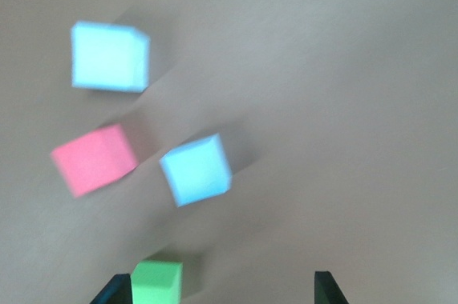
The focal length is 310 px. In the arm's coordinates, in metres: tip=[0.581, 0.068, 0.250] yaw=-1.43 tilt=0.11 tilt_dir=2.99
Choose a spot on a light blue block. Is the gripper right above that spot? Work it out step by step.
Light blue block: at (111, 52)
Going straight down, the gripper lands at: (239, 167)
Offset right in the image ≈ -0.131 m
Offset up in the image ≈ 0.141 m
Image right, in the arm's axes = (cos(yaw), sin(yaw)) = (cos(-1.43), sin(-1.43)) = (0.140, -0.990)
Image up, in the arm's axes = (-sin(yaw), cos(yaw)) = (0.990, 0.140)
Move = offset right × image right + offset up × image up = -0.131 × (0.140, -0.990) + 0.141 × (0.990, 0.140) = (0.121, 0.149) m
New position = tip + move = (0.581, 0.068) + (0.121, 0.149) = (0.702, 0.217) m
Length of the move = √(0.121² + 0.149²) = 0.192 m
Lined up (within 0.02 m)? 0.192 ≥ 0.02, so no
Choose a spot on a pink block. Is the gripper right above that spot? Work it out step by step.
Pink block: at (96, 159)
Going straight down, the gripper lands at: (239, 167)
Offset right in the image ≈ -0.159 m
Offset up in the image ≈ 0.026 m
Image right, in the arm's axes = (cos(yaw), sin(yaw)) = (cos(-1.43), sin(-1.43)) = (0.140, -0.990)
Image up, in the arm's axes = (-sin(yaw), cos(yaw)) = (0.990, 0.140)
Move = offset right × image right + offset up × image up = -0.159 × (0.140, -0.990) + 0.026 × (0.990, 0.140) = (0.003, 0.161) m
New position = tip + move = (0.581, 0.068) + (0.003, 0.161) = (0.584, 0.229) m
Length of the move = √(0.003² + 0.161²) = 0.161 m
Lined up (within 0.02 m)? 0.161 ≥ 0.02, so no
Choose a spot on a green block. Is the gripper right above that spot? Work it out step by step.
Green block: at (156, 279)
Going straight down, the gripper lands at: (239, 167)
Offset right in the image ≈ -0.111 m
Offset up in the image ≈ -0.141 m
Image right, in the arm's axes = (cos(yaw), sin(yaw)) = (cos(-1.43), sin(-1.43)) = (0.140, -0.990)
Image up, in the arm's axes = (-sin(yaw), cos(yaw)) = (0.990, 0.140)
Move = offset right × image right + offset up × image up = -0.111 × (0.140, -0.990) + (-0.141) × (0.990, 0.140) = (-0.155, 0.090) m
New position = tip + move = (0.581, 0.068) + (-0.155, 0.090) = (0.426, 0.158) m
Length of the move = √((-0.155)² + 0.090²) = 0.179 m
Lined up (within 0.02 m)? 0.179 ≥ 0.02, so no
